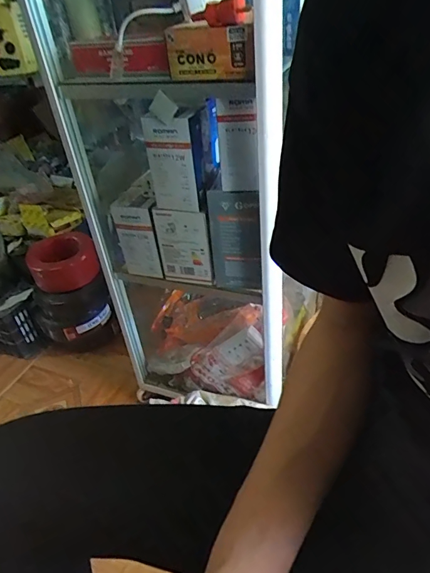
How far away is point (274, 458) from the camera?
343mm

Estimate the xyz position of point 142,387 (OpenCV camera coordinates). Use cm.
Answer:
(-19.5, 27.1, 113.8)

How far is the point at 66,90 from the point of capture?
2.096ft

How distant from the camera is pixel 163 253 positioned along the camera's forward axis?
794mm

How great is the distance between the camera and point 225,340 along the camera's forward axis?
958mm

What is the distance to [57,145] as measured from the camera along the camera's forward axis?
2.006 m

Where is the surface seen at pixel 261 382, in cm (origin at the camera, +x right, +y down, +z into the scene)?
(10.7, 22.2, 98.0)

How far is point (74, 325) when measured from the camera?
1270mm

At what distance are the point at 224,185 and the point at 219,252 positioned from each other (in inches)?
5.14

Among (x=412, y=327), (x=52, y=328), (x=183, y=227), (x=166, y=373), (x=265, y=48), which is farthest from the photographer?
(x=52, y=328)

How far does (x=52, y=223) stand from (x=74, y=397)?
634 millimetres

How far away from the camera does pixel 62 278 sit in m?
1.207

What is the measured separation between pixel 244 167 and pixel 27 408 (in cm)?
98.6

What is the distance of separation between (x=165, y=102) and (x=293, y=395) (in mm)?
464

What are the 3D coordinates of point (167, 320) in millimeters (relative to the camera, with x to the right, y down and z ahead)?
(-132, 94, 1161)

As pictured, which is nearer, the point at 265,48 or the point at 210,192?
the point at 265,48

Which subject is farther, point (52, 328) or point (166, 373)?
point (52, 328)

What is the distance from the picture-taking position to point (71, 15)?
120.0cm

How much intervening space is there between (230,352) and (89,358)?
0.588 meters

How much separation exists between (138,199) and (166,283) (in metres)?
0.181

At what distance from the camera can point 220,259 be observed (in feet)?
2.532

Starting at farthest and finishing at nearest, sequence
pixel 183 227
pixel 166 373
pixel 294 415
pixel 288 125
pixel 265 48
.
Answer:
1. pixel 166 373
2. pixel 183 227
3. pixel 265 48
4. pixel 294 415
5. pixel 288 125

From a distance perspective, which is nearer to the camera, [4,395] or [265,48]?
[265,48]
